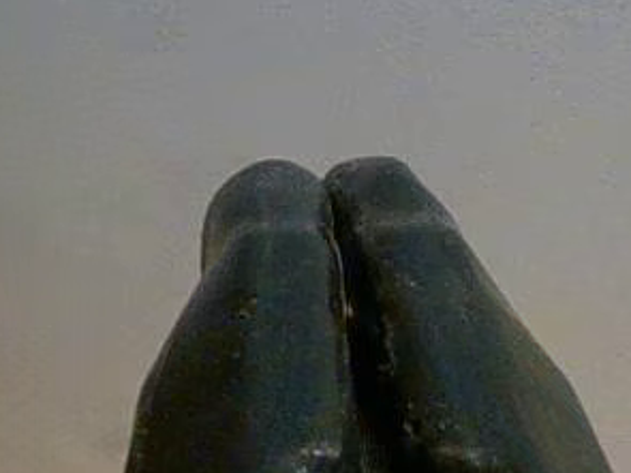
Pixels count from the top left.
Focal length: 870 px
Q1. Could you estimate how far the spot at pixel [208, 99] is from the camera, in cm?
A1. 38.9 centimetres

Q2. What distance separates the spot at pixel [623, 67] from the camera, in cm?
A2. 33.8 centimetres

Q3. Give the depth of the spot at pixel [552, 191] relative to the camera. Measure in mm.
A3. 378 millimetres

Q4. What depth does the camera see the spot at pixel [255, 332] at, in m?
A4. 0.066 metres

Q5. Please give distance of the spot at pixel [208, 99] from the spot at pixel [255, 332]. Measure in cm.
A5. 33.3 centimetres

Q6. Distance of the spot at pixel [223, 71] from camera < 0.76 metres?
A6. Yes

